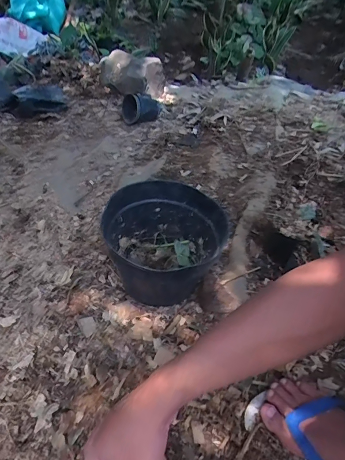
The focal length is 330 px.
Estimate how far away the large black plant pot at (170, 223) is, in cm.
62.5
